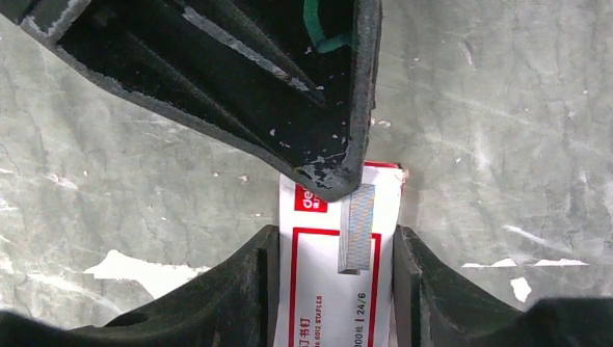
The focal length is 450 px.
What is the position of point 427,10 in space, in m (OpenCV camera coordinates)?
(0.039, -0.052, 0.141)

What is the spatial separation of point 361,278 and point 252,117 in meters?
0.06

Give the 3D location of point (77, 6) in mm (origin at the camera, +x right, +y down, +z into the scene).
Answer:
(-37, -27, 78)

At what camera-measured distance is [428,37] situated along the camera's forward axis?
142mm

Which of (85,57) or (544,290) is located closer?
(85,57)

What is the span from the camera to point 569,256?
143 mm

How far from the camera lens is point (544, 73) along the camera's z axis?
13.7cm

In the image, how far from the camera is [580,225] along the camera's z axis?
0.463 feet

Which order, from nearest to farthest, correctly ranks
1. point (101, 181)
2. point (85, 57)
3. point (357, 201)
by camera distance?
point (85, 57) < point (357, 201) < point (101, 181)

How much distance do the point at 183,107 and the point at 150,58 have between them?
1.2 cm

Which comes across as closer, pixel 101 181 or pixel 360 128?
pixel 360 128

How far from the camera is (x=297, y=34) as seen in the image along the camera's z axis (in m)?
0.09

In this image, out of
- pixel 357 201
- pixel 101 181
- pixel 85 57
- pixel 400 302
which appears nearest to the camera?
pixel 85 57

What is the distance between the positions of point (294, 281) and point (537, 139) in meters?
0.09

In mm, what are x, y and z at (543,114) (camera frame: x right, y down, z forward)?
(77, -19, 139)

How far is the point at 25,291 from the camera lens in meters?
0.17

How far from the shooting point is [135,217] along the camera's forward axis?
163 mm

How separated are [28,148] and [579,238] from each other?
190 millimetres

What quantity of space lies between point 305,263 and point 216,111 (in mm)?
57

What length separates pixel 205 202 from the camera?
0.521 ft

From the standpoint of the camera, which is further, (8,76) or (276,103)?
(8,76)

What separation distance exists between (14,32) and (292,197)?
110 mm

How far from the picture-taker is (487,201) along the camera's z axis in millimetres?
145
